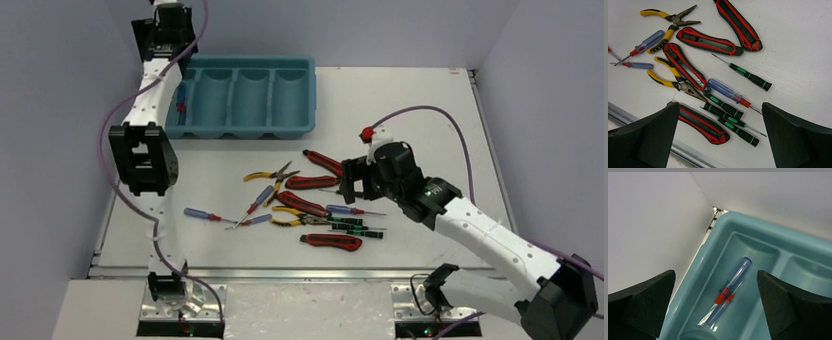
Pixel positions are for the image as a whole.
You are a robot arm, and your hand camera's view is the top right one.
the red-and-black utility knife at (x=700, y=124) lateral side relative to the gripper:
left
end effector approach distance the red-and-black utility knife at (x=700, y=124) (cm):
5.3
